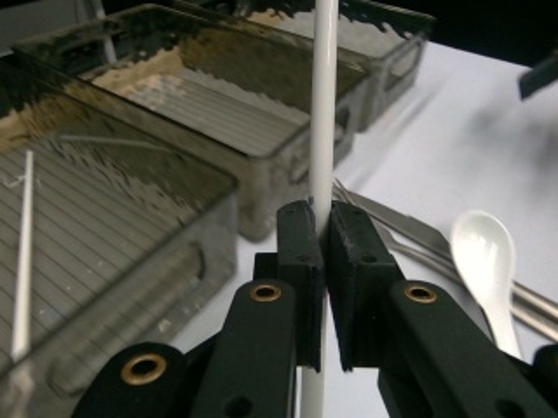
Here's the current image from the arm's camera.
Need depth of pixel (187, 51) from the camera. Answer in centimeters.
approx. 42 cm

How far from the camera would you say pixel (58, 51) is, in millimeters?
approx. 346 mm

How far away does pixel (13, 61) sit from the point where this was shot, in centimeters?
approx. 32 cm

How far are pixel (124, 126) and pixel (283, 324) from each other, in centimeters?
approx. 22 cm

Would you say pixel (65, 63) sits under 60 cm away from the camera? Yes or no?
yes

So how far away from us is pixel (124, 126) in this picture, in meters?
approx. 0.24 m

